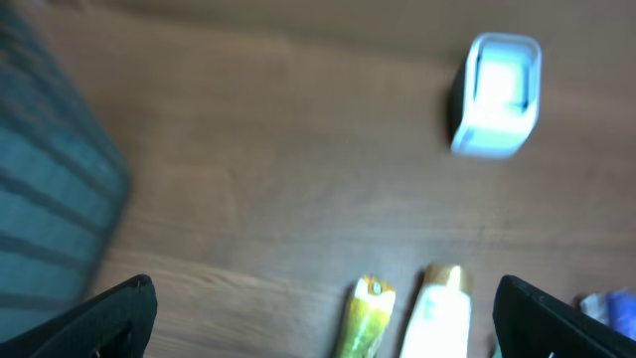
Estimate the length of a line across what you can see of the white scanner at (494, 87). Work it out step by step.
Real span ≈ 16.3 cm
Opposite edges: (488, 156), (499, 33)
Span in the image = √((499 − 488)² + (156 − 33)²) = 123 px
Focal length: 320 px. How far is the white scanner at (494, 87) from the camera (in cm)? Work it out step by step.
Depth = focal length × real span / span in the image = 320 × 16.3 / 123 = 42.4 cm
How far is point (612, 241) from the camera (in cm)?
40.5
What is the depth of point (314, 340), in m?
0.340
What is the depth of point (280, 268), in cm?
37.1
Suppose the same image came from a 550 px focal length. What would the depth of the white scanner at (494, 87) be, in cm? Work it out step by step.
Depth = focal length × real span / span in the image = 550 × 16.3 / 123 = 72.9 cm
